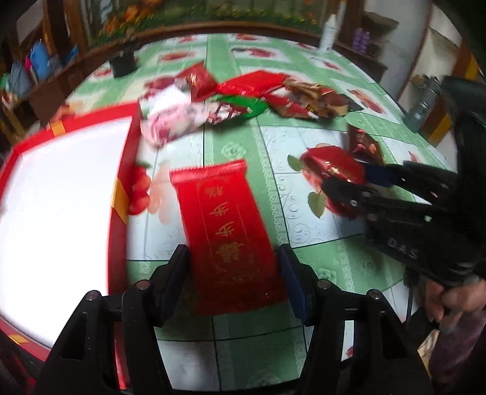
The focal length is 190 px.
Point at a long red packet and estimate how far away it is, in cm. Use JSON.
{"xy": [237, 276], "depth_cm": 10.5}
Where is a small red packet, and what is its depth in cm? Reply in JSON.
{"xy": [254, 84], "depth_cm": 21.5}
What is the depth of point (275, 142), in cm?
18.3
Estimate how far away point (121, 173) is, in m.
0.13
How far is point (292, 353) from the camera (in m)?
0.09
